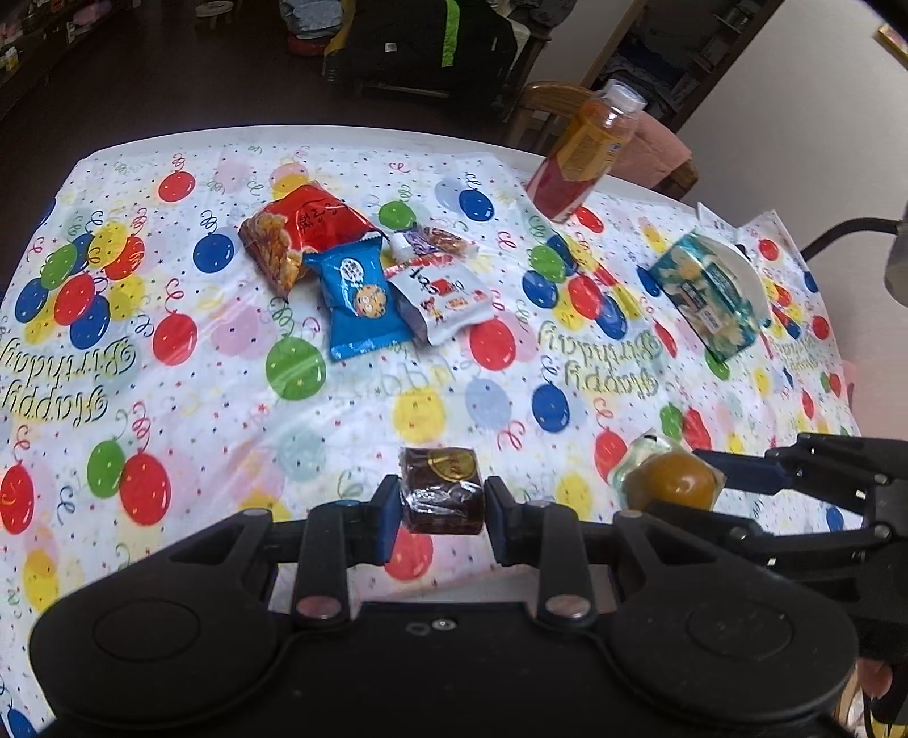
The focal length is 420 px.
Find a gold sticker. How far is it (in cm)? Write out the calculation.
Pixel: (455, 465)
Edges: (429, 465), (475, 465)
Apparent size = 475 − 429 = 46 px
True size ≈ 1.7 cm
Depth = focal length × true size / apparent size = 420 × 1.7 / 46 = 15.5 cm
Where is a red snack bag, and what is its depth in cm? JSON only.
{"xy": [301, 227], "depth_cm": 28.8}
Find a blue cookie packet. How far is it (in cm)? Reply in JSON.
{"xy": [360, 298], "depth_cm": 30.5}
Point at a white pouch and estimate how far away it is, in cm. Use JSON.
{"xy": [442, 298], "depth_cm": 32.8}
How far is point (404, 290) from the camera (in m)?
0.320
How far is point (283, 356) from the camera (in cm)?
30.1
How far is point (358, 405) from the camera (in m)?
0.304
